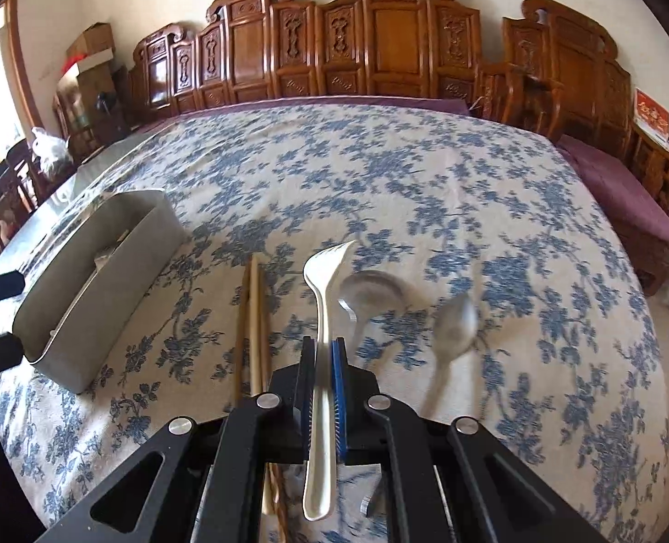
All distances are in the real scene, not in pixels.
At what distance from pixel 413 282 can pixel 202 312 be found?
16.1cm

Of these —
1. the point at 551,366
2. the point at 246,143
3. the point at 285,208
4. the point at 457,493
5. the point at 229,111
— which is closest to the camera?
the point at 457,493

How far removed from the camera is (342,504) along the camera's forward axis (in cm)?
10.8

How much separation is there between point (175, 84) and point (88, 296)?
1.73m

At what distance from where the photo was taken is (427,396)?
0.478 feet

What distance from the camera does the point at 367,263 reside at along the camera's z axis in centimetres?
21.9

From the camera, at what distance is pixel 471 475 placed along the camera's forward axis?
0.05 m

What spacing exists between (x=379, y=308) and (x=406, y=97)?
3.561 ft

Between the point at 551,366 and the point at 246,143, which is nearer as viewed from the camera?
the point at 551,366

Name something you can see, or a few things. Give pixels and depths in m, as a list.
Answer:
- blue-flowered cloth [416,175]: 0.309 m
- large metal spoon [373,291]: 0.199 m
- smaller metal spoon [453,330]: 0.163 m

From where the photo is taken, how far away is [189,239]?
0.26m

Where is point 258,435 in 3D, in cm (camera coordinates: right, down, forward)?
(-2.0, 4.3, 6.3)

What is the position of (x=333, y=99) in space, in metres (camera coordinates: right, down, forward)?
(0.004, -0.701, 0.995)

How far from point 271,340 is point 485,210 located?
9.36 inches

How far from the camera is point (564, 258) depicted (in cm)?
20.6

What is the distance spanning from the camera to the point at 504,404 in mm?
134

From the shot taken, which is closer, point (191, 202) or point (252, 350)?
point (252, 350)

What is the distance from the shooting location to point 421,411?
140mm
